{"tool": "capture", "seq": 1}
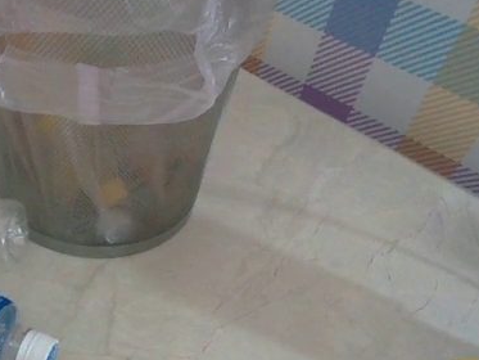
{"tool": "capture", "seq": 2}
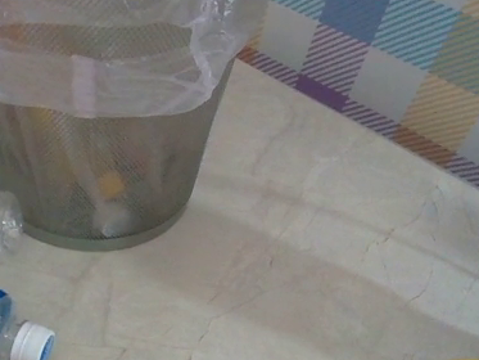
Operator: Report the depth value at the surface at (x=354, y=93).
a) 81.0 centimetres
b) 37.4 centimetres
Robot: a) 81.0 centimetres
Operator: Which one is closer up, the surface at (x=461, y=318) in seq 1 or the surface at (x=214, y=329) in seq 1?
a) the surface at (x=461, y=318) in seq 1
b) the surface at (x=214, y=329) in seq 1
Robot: b) the surface at (x=214, y=329) in seq 1
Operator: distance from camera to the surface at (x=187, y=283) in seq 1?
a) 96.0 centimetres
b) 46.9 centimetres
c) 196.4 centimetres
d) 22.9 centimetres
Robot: b) 46.9 centimetres
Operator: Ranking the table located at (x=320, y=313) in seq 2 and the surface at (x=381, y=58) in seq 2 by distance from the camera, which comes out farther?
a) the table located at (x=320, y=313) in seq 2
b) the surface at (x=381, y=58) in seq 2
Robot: b) the surface at (x=381, y=58) in seq 2
